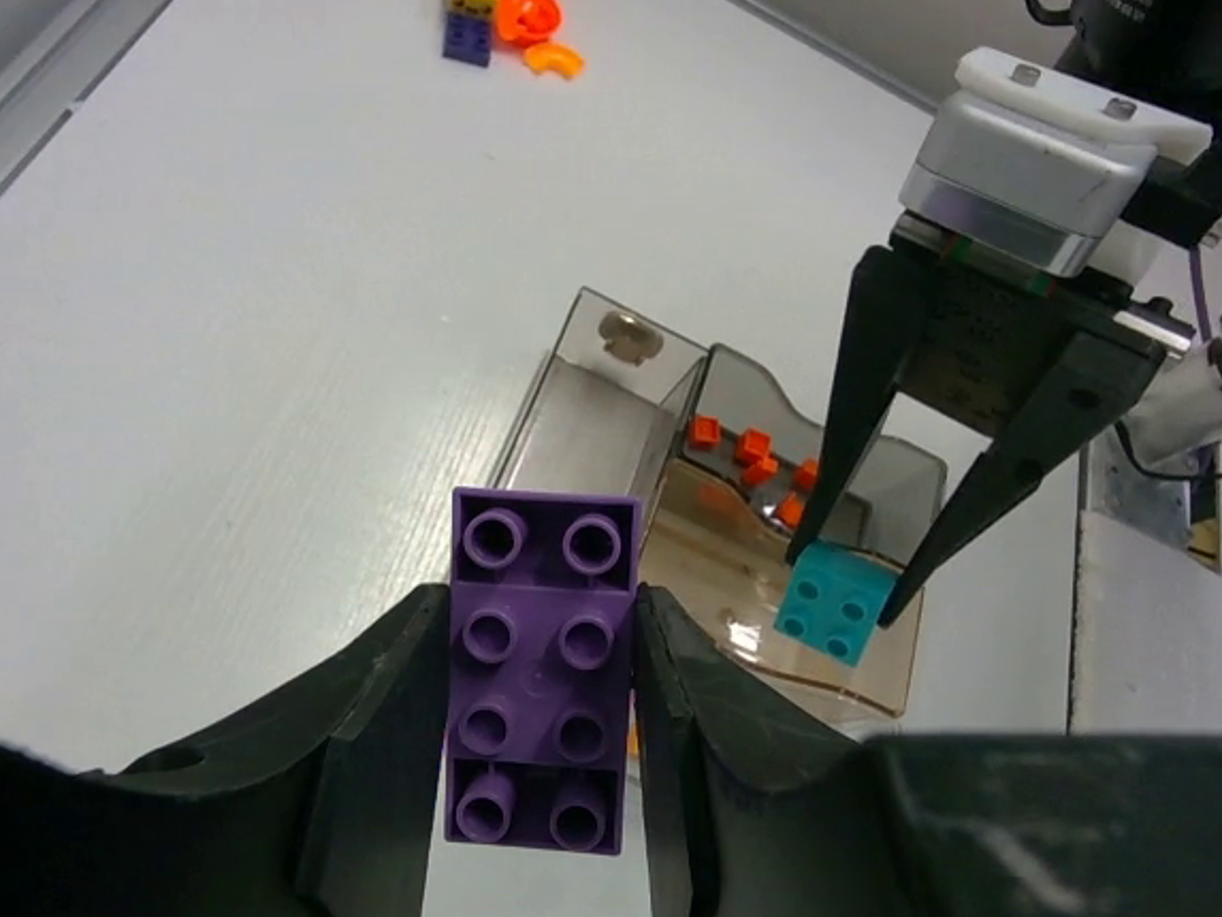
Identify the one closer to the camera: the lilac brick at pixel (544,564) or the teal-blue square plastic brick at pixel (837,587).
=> The lilac brick is nearer the lens.
